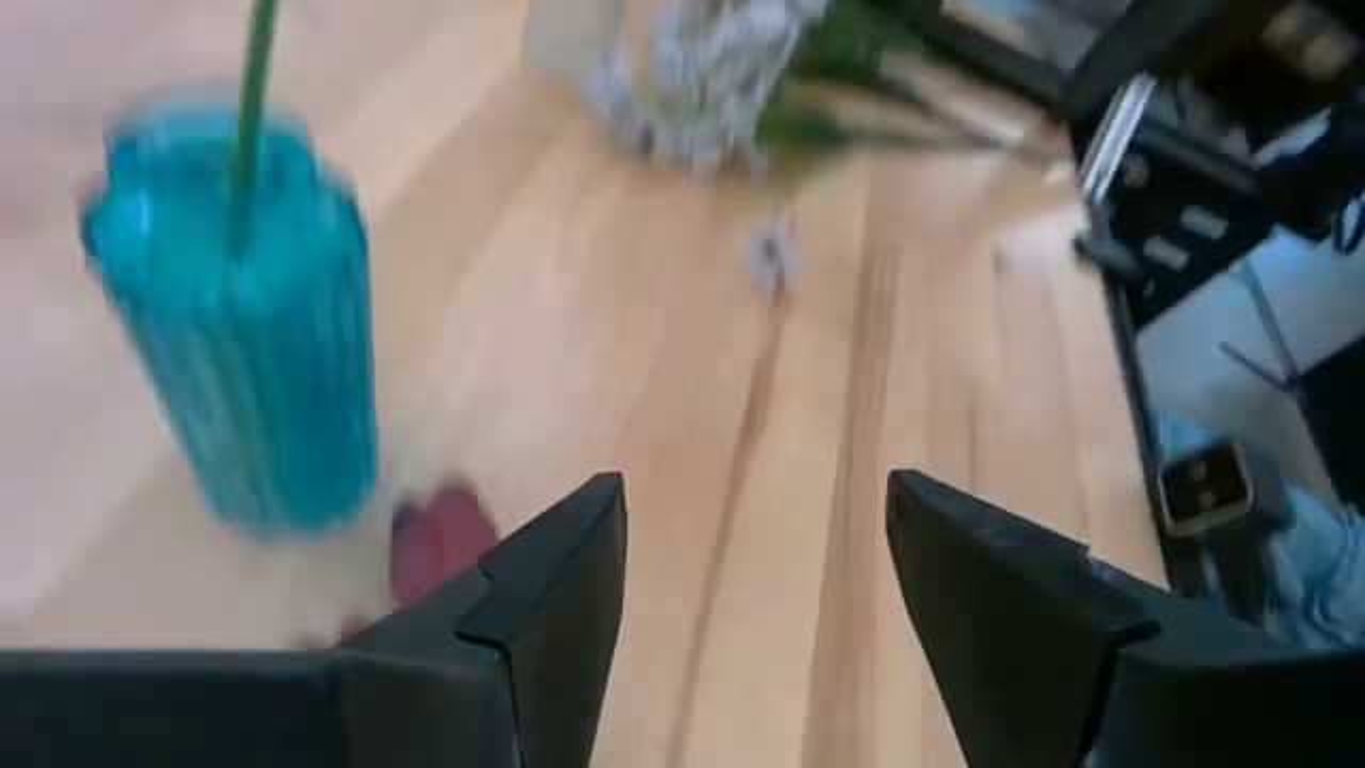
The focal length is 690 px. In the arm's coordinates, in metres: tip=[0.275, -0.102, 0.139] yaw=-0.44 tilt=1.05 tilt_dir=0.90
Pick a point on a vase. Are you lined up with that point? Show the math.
Vase: at (237, 321)
Spot straight below the gripper: (549, 713)
Error right in the picture ≈ -0.095 m
Error up in the picture ≈ 0.046 m
Picture right, in the arm's axes = (cos(yaw), sin(yaw)) = (cos(-0.44), sin(-0.44)) = (0.905, -0.426)
Picture up, in the arm's axes = (-sin(yaw), cos(yaw)) = (0.426, 0.905)
Move = error right × picture right + error up × picture up = -0.095 × (0.905, -0.426) + 0.046 × (0.426, 0.905) = (-0.066, 0.082) m
New position = tip + move = (0.275, -0.102) + (-0.066, 0.082) = (0.209, -0.020) m
Length of the move = √((-0.066)² + 0.082²) = 0.105 m
Lined up (within 0.02 m)? 0.105 ≥ 0.02, so no
